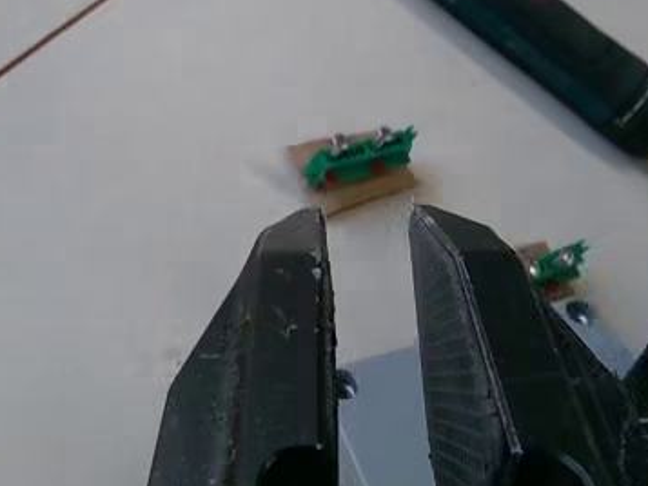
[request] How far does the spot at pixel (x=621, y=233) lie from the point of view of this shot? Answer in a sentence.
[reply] As far as I can tell, the spot at pixel (x=621, y=233) is 0.322 metres from the camera.
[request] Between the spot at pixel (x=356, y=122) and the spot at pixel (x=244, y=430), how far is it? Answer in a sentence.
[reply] A straight line from the spot at pixel (x=244, y=430) to the spot at pixel (x=356, y=122) would be 0.223 metres long.
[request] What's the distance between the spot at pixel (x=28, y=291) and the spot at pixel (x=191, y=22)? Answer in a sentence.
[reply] The Euclidean distance from the spot at pixel (x=28, y=291) to the spot at pixel (x=191, y=22) measures 0.123 metres.
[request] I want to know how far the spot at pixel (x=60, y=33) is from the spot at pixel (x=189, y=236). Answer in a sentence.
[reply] Going straight from the spot at pixel (x=60, y=33) to the spot at pixel (x=189, y=236) covers 0.085 metres.
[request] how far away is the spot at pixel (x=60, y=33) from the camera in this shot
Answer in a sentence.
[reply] Relative to the camera, the spot at pixel (x=60, y=33) sits at a depth of 0.233 metres.
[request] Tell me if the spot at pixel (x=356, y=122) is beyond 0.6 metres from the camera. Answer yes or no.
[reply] No
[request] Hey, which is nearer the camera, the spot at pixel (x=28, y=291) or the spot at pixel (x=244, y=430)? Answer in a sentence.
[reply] Looking at the spot at pixel (x=28, y=291) and the spot at pixel (x=244, y=430), the camera sits closer to the spot at pixel (x=244, y=430).
